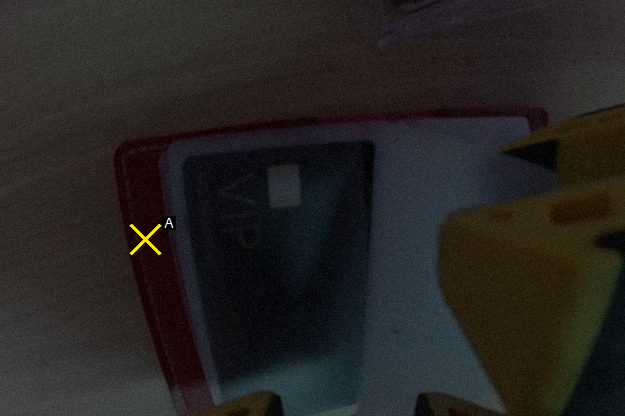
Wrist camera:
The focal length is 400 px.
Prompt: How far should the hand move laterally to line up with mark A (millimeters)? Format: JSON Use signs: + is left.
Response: {"left_mm": 56}

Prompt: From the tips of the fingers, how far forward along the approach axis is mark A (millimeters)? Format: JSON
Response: {"estimate_mm": 26}

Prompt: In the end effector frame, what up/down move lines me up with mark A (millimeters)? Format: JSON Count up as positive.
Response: {"up_mm": 32}

